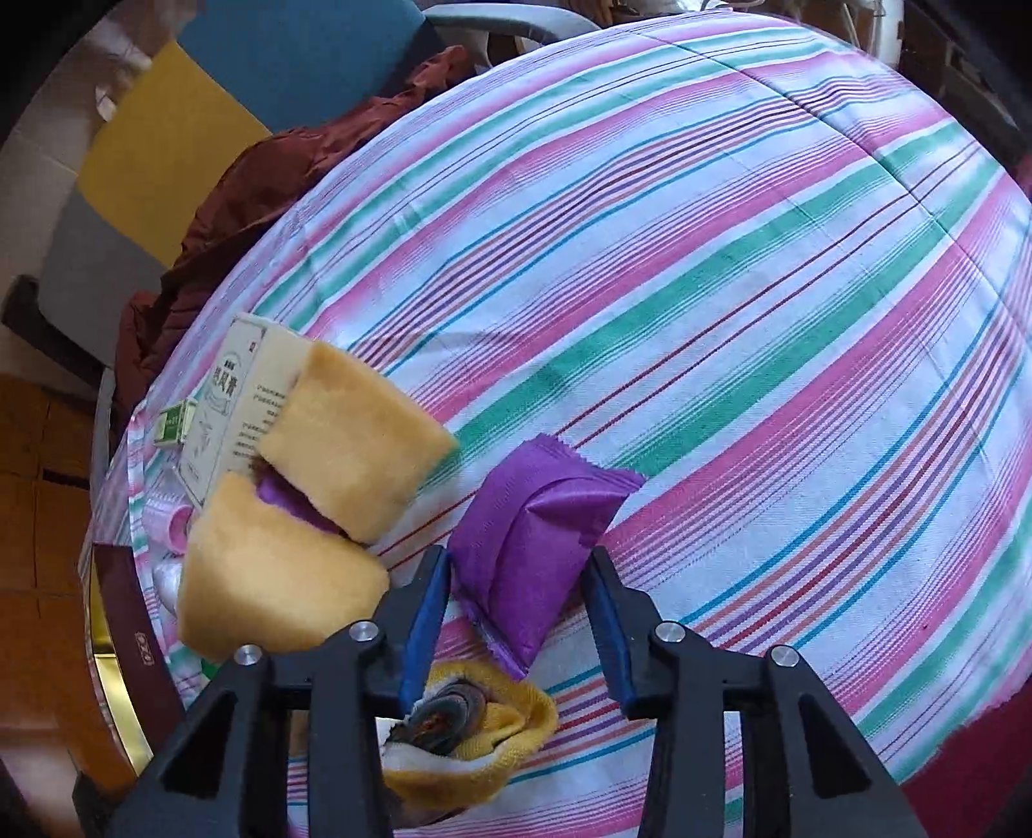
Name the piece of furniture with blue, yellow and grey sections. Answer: A chair
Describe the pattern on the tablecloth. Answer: Multicoloured stripes on white
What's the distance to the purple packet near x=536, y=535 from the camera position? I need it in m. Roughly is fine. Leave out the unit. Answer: 0.10
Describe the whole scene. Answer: A two-fingered gripper reaches over a cloth-covered table, with a purple packet between its dark fingers. To the left are two tan, spongy-looking blocks, a pale box with printed writing and some other small items, while a bundled yellow fabric item lies near the bottom. A colour-blocked chair with a reddish-brown garment on it stands beside the table.
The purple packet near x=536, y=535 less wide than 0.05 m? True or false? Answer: true
